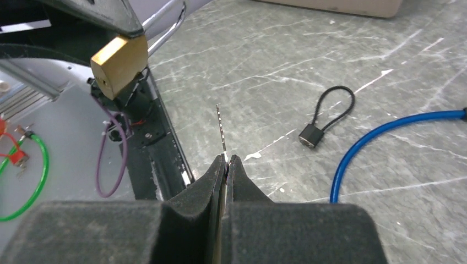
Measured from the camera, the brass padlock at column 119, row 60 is 17.4 cm away.
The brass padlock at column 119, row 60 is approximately 3.2 cm in width.
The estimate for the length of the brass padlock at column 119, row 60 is 5.3 cm.
